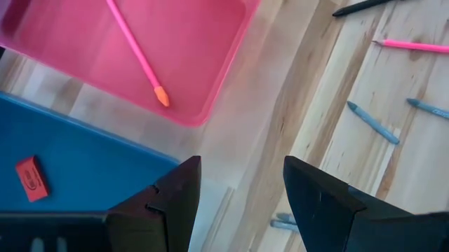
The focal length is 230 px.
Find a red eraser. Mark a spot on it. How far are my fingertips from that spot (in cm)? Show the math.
Where the fingertips would meet: pixel (247, 167), depth ≈ 11.0 cm
Red eraser: pixel (31, 178), depth ≈ 25.7 cm
Forward = object depth − fingertip depth = 25.7 − 11.0 = 14.7 cm
Right of the fingertips ≈ -23.2 cm
Down from the fingertips ≈ 3.8 cm
Distance = √(forward² + right² + down²) = √(14.7² + (-23.2)² + 3.8²) = 27.7 cm
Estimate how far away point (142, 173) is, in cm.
27.5
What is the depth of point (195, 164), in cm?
9.3
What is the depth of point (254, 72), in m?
0.29
